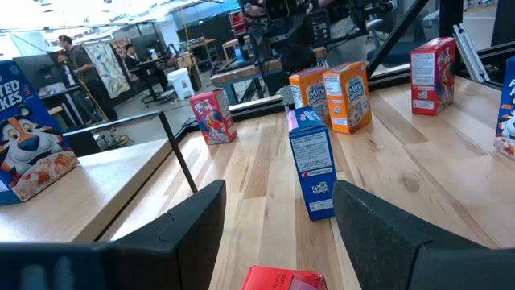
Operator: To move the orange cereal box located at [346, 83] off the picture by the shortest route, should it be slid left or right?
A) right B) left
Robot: A
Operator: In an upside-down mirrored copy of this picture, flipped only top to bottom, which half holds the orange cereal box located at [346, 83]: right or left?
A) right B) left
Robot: A
